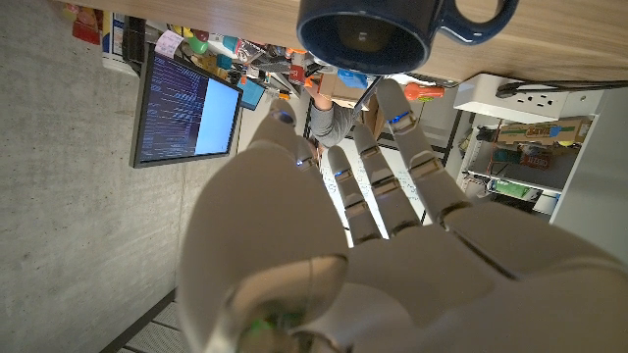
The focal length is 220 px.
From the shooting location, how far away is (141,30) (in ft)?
1.873

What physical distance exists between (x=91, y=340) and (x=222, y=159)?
1.423 metres

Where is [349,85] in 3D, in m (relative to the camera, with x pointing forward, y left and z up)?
(0.812, -0.130, 0.349)

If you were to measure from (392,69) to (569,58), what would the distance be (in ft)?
0.973

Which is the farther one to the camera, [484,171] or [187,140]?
[484,171]

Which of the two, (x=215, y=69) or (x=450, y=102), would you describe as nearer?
(x=215, y=69)

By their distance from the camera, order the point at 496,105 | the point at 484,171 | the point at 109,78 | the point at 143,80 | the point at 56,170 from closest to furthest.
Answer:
the point at 496,105 < the point at 143,80 < the point at 56,170 < the point at 109,78 < the point at 484,171

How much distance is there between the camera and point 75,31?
804mm

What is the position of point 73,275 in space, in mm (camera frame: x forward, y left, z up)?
(1032, 1147, -382)

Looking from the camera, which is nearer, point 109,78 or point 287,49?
point 287,49

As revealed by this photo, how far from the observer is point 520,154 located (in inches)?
65.83

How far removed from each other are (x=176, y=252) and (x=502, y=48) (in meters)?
2.104

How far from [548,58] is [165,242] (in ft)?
6.574

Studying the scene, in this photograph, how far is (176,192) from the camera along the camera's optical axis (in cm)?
159.1

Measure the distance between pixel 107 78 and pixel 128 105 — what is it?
0.446 ft

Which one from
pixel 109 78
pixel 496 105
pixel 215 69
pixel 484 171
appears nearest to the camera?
pixel 496 105

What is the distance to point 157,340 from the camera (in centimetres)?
142.3

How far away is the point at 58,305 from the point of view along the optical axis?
1004 millimetres

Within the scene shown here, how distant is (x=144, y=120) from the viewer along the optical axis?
2.334ft

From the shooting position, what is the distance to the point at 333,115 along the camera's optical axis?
1.306 meters

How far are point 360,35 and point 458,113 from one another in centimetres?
219.4

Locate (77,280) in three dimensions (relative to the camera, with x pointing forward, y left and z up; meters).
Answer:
(1.058, 1.158, -0.418)

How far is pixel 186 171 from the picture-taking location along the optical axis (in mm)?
1656
